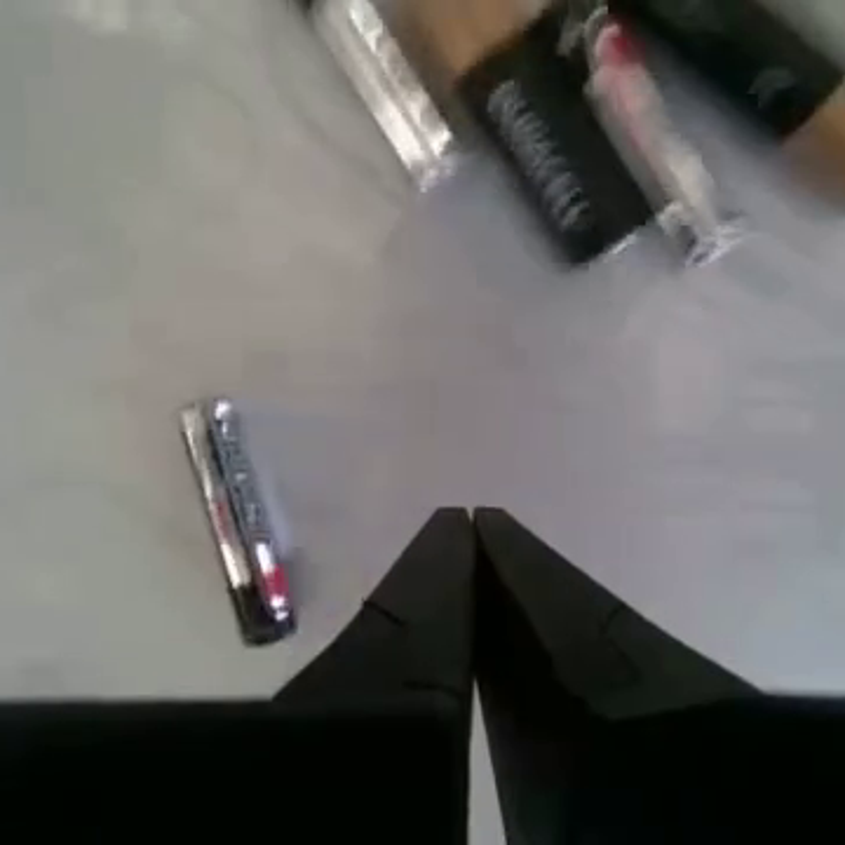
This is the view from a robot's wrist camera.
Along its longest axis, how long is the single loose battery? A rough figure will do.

about 4 centimetres

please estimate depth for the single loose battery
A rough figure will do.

about 14 centimetres

